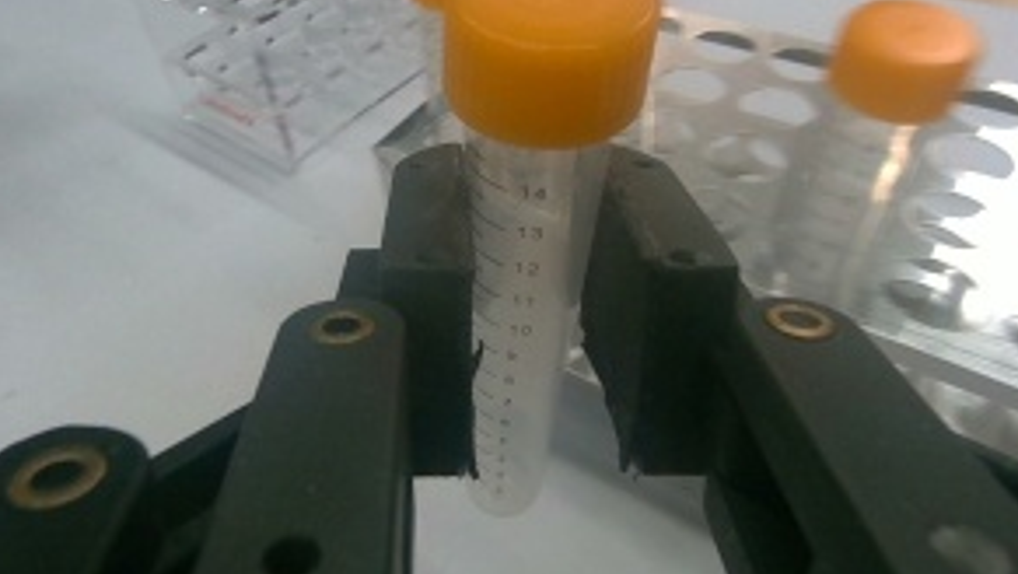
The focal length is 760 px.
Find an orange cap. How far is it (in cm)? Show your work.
Position in the image: (550, 8)
Edge pixels: (446, 45), (652, 45)
Size in pixels = 652 − 446 = 206 px
Real size ≈ 1.8 cm
Distance from the camera = focal length × real size / size in pixels = 760 × 1.8 / 206 = 6.6 cm
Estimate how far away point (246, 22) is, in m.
0.271
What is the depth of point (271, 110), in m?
0.296
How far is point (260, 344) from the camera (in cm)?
25.1
